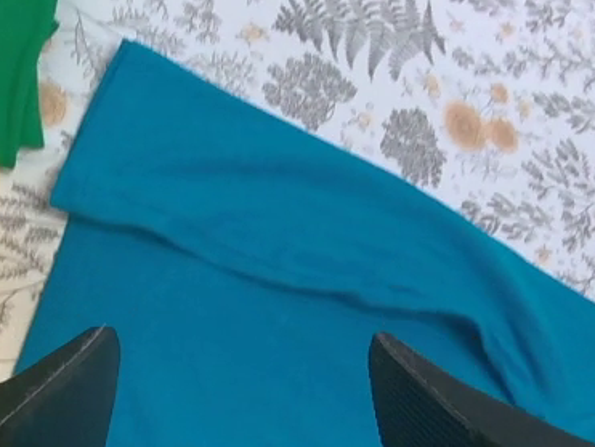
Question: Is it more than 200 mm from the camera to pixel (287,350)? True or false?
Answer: true

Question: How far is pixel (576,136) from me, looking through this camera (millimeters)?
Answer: ~573 mm

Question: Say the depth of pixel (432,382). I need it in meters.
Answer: ~0.107 m

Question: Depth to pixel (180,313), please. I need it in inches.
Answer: ~13.5 in

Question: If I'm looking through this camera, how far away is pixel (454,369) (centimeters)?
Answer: ~42.9 cm

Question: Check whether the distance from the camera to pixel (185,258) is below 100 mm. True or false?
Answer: false

